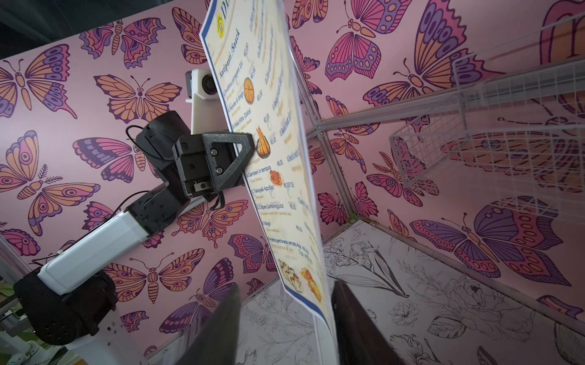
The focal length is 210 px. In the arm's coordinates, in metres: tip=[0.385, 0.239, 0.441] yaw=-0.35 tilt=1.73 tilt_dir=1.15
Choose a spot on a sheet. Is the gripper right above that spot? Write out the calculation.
Sheet: pixel (272, 158)
Where the gripper would land: below the image
Offset right in the image ≈ 0.004 m
Offset up in the image ≈ 0.099 m
Image right, in the arm's axes = (cos(yaw), sin(yaw)) = (cos(-0.35), sin(-0.35)) = (0.939, -0.343)
Image up, in the arm's axes = (-sin(yaw), cos(yaw)) = (0.343, 0.939)
Move = offset right · image right + offset up · image up = 0.004 · (0.939, -0.343) + 0.099 · (0.343, 0.939) = (0.038, 0.092) m
New position = tip + move = (0.385, 0.239) + (0.038, 0.092) = (0.423, 0.331) m
Length of the move = √(0.038² + 0.092²) = 0.100 m
Lined up (within 0.02 m)? 0.100 ≥ 0.02, so no
